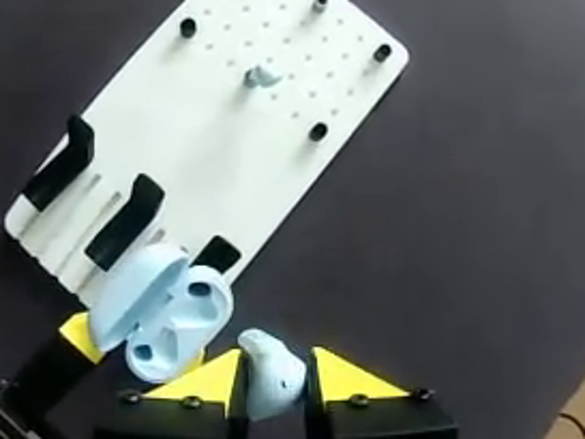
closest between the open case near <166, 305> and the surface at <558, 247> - the open case near <166, 305>
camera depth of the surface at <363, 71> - 12.7 in
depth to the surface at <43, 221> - 11.4 in
